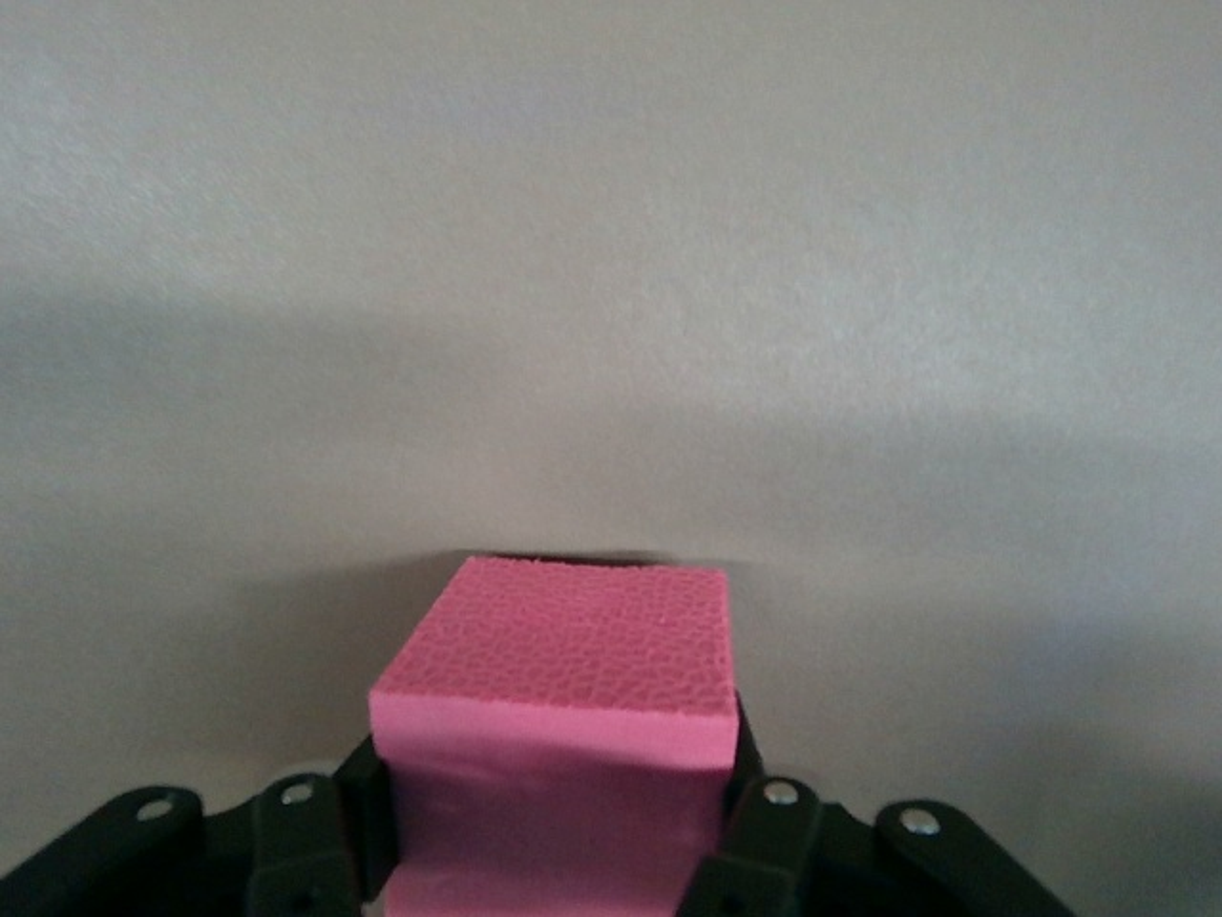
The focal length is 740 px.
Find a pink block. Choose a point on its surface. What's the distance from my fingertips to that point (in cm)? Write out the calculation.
Where the fingertips would meet: pixel (570, 746), depth ≈ 16.4 cm
Pink block: pixel (554, 715), depth ≈ 11.8 cm
Forward = object depth − fingertip depth = 11.8 − 16.4 = -4.6 cm
Right of the fingertips ≈ 0.0 cm
Down from the fingertips ≈ -2.3 cm
Straight-line distance = √(forward² + right² + down²) = √((-4.6)² + 0.0² + (-2.3)²) = 5.1 cm
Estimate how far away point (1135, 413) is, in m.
0.196
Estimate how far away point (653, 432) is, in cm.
18.1
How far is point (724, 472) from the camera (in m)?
0.185
